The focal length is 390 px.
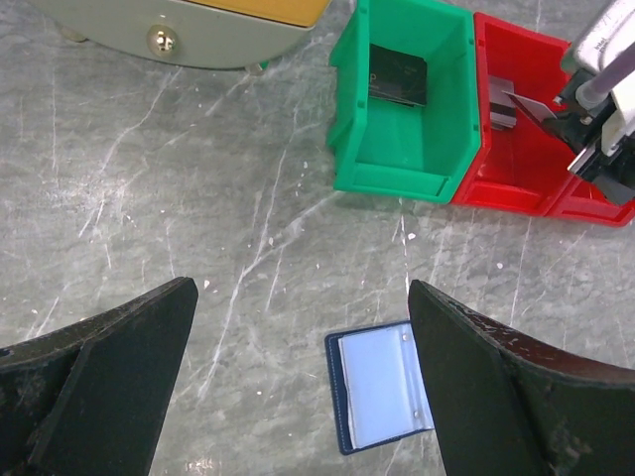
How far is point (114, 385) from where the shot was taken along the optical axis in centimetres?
9.7

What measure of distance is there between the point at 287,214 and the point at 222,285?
0.087 metres

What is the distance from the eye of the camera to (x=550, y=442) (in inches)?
2.66

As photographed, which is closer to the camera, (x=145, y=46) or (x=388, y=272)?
(x=145, y=46)

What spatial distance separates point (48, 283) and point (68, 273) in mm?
16

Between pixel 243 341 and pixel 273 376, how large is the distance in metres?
0.039

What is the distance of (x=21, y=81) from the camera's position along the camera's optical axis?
1.029 feet

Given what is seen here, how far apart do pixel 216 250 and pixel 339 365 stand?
0.149 m

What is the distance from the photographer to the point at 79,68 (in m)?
0.329

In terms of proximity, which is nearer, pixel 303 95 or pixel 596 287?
pixel 303 95

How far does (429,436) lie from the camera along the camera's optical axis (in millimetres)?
364

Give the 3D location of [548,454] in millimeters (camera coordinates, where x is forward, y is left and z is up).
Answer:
(69, -42, -39)

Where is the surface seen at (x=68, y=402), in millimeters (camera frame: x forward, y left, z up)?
(80, 52, -34)

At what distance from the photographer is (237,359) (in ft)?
1.071

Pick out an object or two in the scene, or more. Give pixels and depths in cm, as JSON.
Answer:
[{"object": "thin pale credit card", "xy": [536, 105], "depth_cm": 33.7}]

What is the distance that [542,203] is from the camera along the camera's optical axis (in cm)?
40.5

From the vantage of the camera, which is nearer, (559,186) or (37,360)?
(37,360)

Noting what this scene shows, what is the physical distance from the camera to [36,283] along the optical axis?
0.960ft
